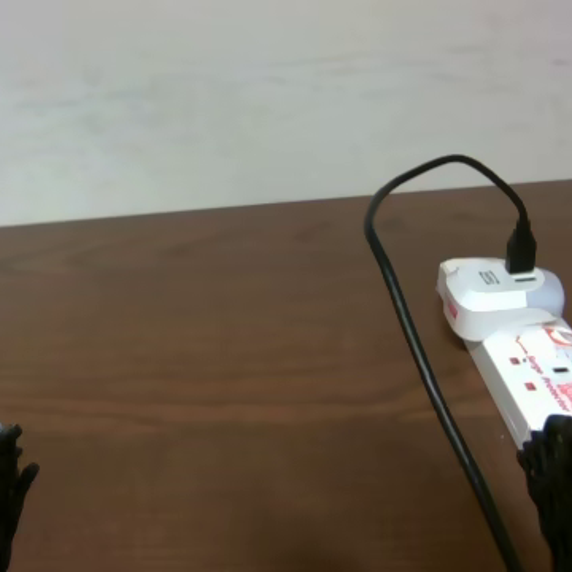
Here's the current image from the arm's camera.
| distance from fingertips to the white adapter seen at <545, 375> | 0.266 m |
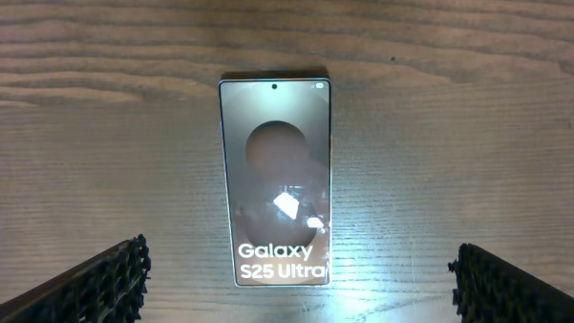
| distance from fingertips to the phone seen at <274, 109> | 0.136 m |
